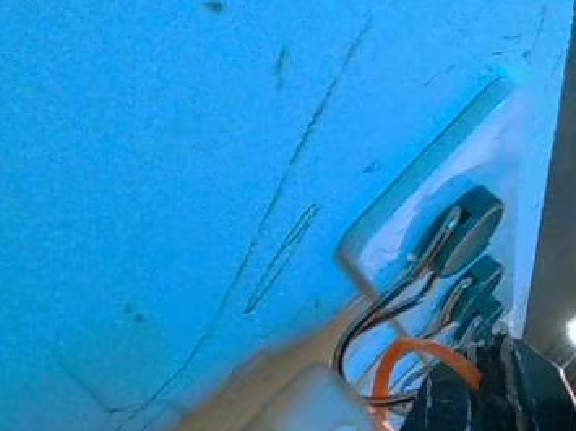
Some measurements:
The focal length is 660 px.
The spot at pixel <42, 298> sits sixty-three millimetres from the camera.
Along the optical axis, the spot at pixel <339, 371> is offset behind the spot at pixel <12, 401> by fifty-five millimetres.
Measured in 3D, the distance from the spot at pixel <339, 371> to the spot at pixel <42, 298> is seventy-four millimetres.
